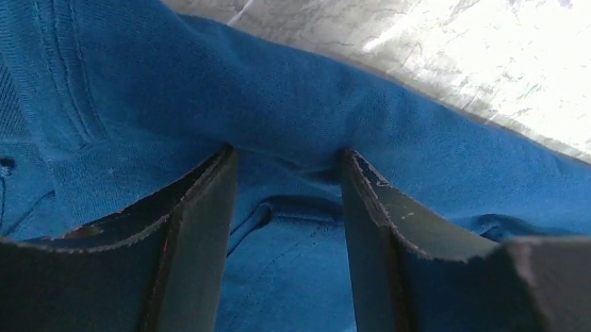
Determine whether the blue cloth at 101,92 is within 30 mm of the end-effector fingertips.
A) No
B) Yes
Answer:
A)
